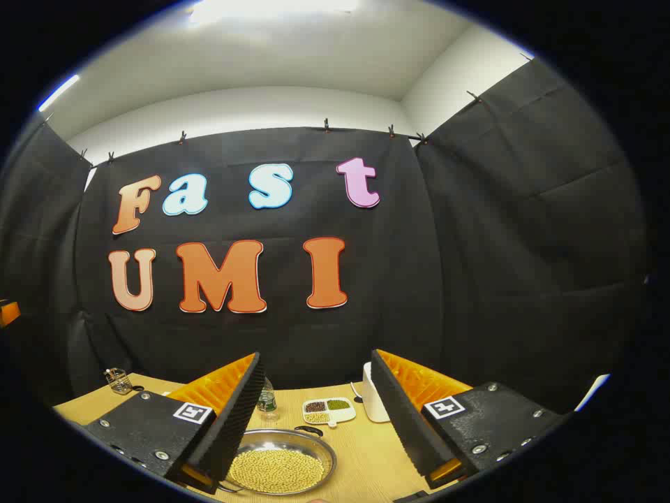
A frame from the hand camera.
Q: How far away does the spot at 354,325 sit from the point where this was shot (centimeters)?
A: About 84.2 centimeters from the camera.
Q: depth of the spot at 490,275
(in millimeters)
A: 715 millimeters, roughly.
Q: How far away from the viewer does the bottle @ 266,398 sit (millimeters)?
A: Estimated at 462 millimeters.
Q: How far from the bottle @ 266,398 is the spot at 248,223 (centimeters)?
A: approx 70.1 centimeters
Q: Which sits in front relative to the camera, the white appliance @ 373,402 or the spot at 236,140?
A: The white appliance @ 373,402.
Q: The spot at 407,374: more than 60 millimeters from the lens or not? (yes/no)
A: yes
